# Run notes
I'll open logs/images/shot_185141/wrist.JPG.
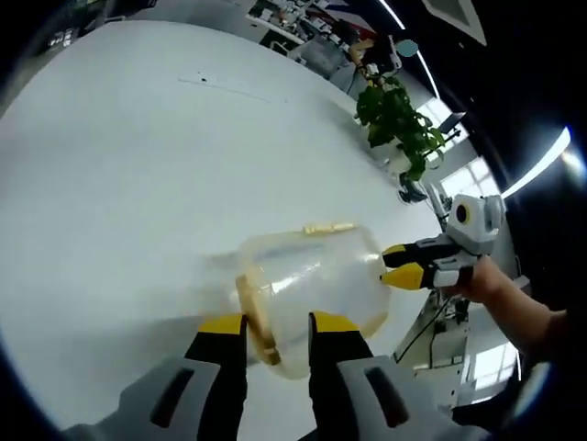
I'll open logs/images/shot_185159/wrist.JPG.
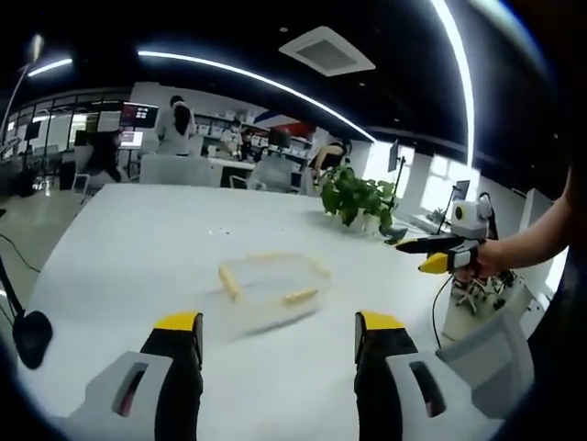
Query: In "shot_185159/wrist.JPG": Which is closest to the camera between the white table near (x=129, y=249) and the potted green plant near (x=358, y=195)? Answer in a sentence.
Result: From the camera's viewpoint, the closer of the white table near (x=129, y=249) and the potted green plant near (x=358, y=195) is the white table.
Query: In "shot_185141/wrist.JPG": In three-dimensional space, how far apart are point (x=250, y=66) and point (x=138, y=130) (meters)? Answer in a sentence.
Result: Point (x=250, y=66) and point (x=138, y=130) sit about 0.413 m from each other.
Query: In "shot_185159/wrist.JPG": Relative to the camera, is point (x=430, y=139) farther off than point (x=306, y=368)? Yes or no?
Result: Yes
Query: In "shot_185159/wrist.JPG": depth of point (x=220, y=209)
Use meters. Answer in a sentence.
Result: Point (x=220, y=209) has a depth from the camera of 0.738 m.
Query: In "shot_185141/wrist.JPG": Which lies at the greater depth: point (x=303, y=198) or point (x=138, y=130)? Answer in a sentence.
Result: As for point (x=303, y=198) and point (x=138, y=130), the farther away is point (x=303, y=198).
